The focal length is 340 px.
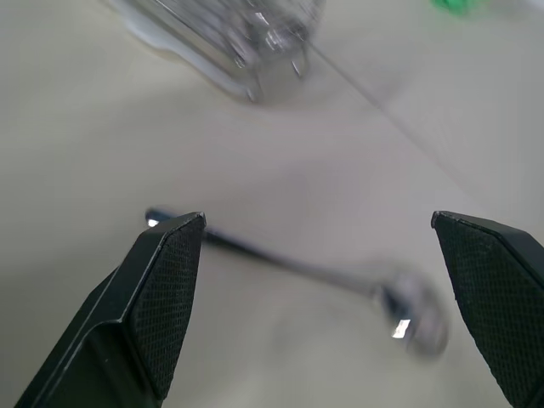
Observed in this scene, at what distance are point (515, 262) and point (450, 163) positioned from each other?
8.92 inches

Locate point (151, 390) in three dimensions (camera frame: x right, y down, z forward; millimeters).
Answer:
(-23, 37, 66)

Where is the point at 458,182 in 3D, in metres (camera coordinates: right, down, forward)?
(0.146, -0.017, 0.255)

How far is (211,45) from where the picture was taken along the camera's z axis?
0.712ft

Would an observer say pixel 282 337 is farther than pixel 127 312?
Yes

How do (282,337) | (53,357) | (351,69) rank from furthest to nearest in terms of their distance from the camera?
(351,69), (282,337), (53,357)

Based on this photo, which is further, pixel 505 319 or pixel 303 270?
pixel 303 270

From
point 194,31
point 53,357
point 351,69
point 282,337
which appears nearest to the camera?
point 53,357

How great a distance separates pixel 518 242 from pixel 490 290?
1.2 cm

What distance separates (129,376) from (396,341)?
0.136 meters

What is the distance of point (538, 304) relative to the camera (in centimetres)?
6.2

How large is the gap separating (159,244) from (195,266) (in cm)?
2.3

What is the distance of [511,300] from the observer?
69mm

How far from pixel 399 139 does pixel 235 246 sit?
0.576 ft

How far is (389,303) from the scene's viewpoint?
6.90 inches

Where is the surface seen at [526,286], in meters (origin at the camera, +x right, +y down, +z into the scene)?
(0.050, 0.016, 0.064)

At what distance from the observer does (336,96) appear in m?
0.284

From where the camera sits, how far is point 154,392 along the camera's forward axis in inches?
2.63

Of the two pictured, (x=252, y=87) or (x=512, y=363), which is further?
(x=252, y=87)

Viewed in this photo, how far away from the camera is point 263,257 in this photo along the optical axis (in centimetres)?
17.4

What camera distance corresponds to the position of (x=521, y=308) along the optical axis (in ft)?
0.216

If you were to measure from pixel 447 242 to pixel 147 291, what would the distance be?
0.081 meters

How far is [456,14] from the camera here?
454mm
